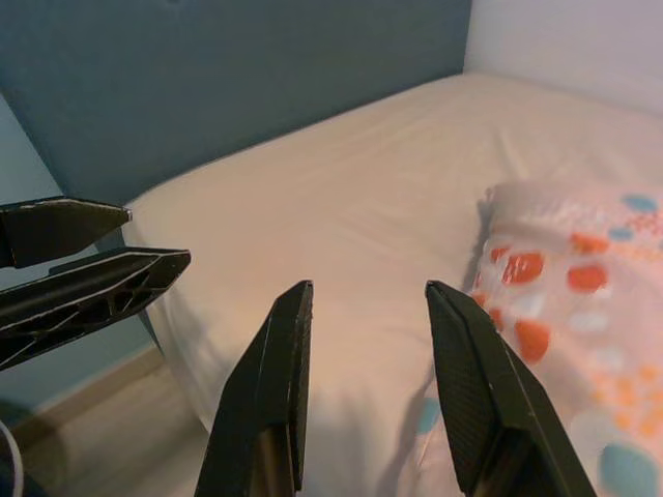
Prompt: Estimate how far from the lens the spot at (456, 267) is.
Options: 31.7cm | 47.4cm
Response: 47.4cm

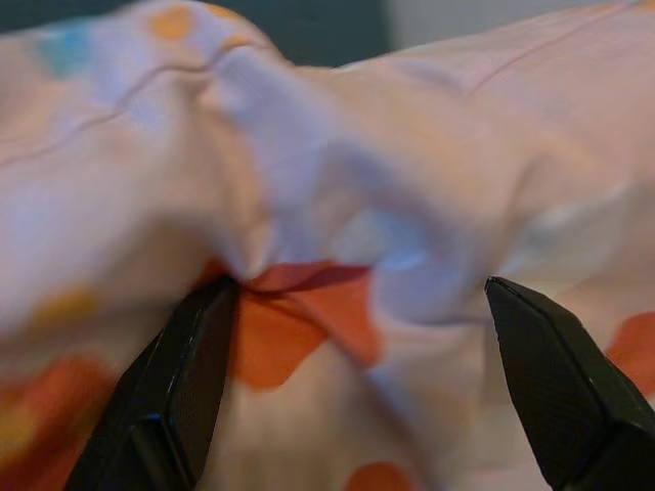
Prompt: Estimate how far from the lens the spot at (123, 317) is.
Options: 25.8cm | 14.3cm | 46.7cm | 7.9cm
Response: 7.9cm

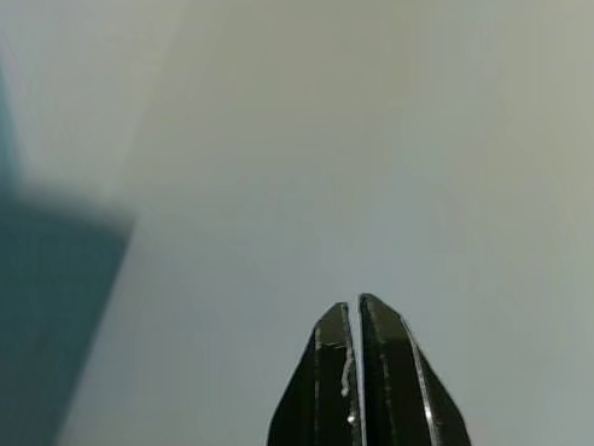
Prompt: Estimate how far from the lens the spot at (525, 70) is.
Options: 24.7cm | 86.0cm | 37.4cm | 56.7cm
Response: 86.0cm

